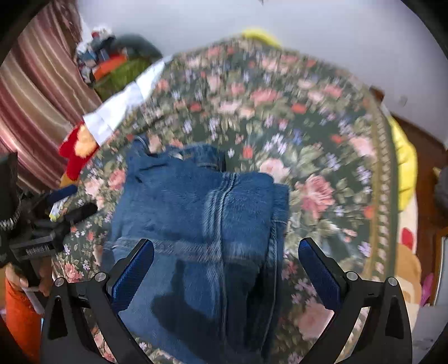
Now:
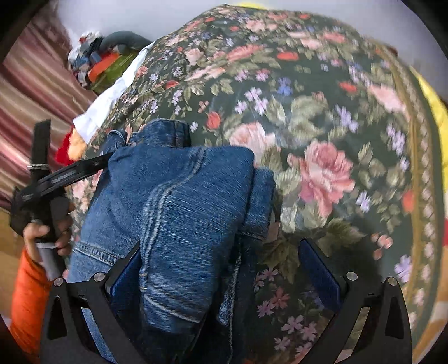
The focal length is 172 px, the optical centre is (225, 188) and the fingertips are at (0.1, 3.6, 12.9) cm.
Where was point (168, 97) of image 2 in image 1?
[204, 123]
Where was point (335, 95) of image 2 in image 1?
[328, 144]
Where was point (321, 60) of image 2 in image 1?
[321, 114]
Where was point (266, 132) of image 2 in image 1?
[284, 166]
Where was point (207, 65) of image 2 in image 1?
[230, 98]
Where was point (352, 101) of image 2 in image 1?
[337, 149]
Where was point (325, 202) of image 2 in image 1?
[317, 210]
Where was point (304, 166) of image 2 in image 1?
[305, 189]
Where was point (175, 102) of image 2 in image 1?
[212, 130]
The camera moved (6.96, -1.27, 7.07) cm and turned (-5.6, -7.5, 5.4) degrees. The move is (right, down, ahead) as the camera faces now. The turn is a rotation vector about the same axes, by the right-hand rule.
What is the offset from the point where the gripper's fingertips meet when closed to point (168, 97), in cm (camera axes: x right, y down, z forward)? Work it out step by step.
Match in image 1: (204, 123)
Lens distortion: too large to triangulate
Depth by eye ≈ 21.7 cm
Right of the camera ≈ -8.4 cm
Down from the camera ≈ -13.3 cm
Offset = (right, down, depth) - fingertips = (-8.4, -13.3, 21.7) - (0.1, 3.6, 12.9) = (-8.5, -16.9, 8.8) cm
Between the fingers? no
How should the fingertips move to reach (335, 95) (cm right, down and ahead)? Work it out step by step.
Match in image 1: (328, 144)
Lens distortion: too large to triangulate
Depth by eye ≈ 12.2 cm
Right of the camera ≈ 10.6 cm
Down from the camera ≈ -8.9 cm
Offset = (right, down, depth) - fingertips = (10.6, -8.9, 12.2) - (0.1, 3.6, 12.9) = (10.5, -12.5, -0.7) cm
Between the fingers? no
